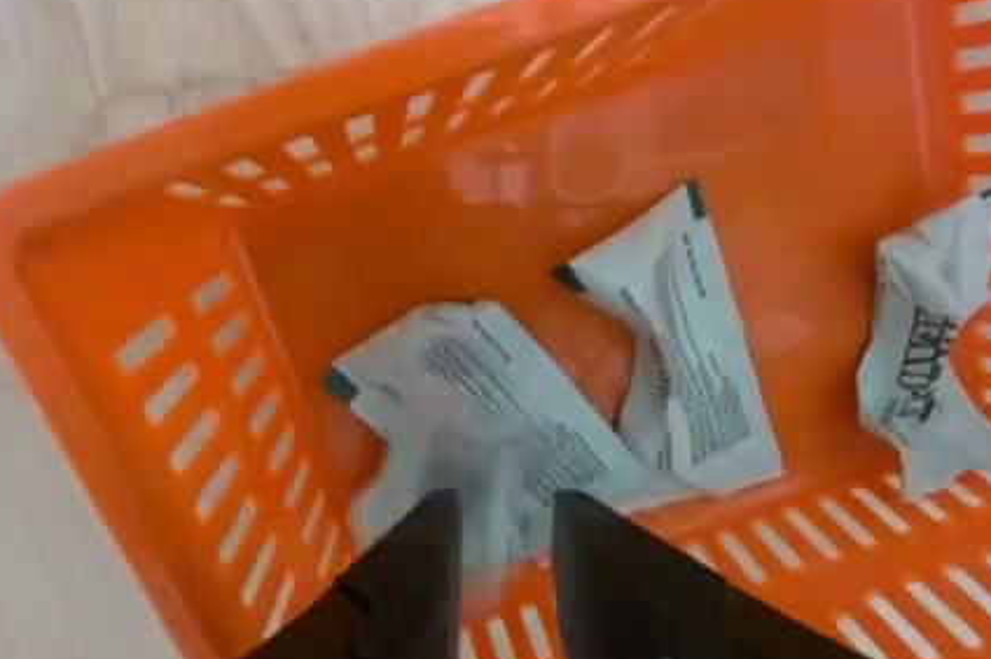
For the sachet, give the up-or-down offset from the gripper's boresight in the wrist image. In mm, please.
up by 3 mm

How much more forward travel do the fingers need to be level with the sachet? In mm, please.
roughly 31 mm

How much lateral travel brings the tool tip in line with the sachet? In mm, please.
left by 2 mm

